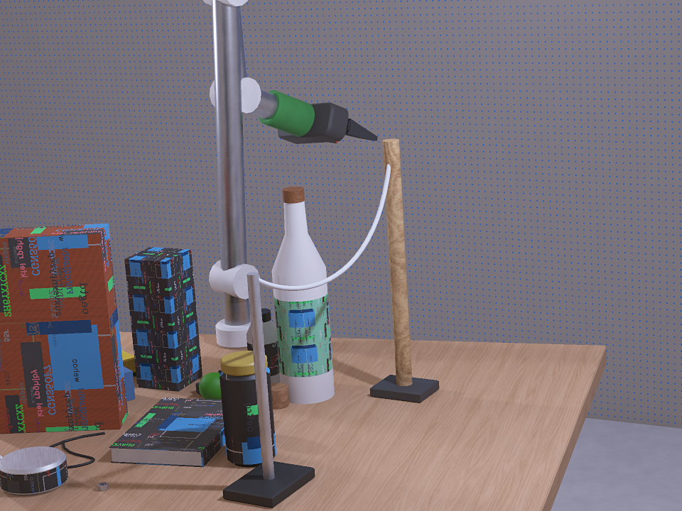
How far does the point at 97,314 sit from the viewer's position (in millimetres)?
2088

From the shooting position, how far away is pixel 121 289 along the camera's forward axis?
5156 millimetres

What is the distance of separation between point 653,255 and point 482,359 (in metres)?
2.07

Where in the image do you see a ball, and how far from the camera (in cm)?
(210, 386), 218.9 cm

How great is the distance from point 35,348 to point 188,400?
0.22 m

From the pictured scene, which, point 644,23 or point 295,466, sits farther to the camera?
point 644,23

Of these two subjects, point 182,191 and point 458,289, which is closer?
point 458,289

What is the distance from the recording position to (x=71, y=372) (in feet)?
6.93

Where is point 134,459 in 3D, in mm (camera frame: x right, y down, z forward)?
(-266, 263, 2003)

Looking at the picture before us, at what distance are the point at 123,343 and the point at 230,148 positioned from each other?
378mm

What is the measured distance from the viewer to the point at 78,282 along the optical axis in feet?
6.82

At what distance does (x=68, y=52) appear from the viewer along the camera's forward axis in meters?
5.01

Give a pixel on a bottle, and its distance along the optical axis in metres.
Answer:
(302,309), 2.146 metres

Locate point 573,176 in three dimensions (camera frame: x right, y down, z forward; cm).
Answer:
(64.7, -22.0, 432.7)

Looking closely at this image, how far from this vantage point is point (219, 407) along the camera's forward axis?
2.12m

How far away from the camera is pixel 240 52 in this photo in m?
2.37

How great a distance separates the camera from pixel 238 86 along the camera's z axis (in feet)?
7.79

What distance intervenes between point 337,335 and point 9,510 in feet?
9.71

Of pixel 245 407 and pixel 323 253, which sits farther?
pixel 323 253
